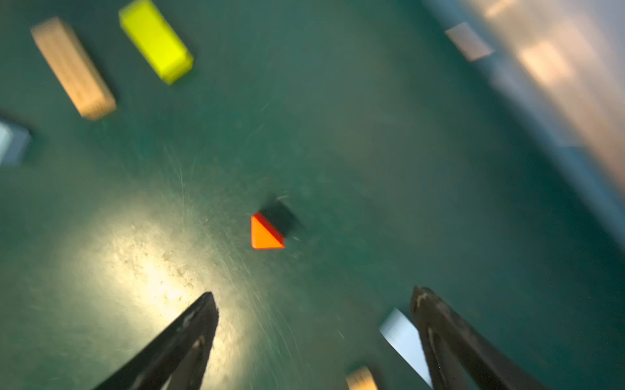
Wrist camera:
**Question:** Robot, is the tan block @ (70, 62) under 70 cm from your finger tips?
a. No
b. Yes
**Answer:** b

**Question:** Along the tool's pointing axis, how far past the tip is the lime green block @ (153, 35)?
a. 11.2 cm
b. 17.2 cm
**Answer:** b

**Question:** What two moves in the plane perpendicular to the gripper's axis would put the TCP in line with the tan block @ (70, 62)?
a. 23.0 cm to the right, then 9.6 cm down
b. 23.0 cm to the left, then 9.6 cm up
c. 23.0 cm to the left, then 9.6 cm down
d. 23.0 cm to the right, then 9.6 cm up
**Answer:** b

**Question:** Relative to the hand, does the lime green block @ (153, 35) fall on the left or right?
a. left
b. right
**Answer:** a

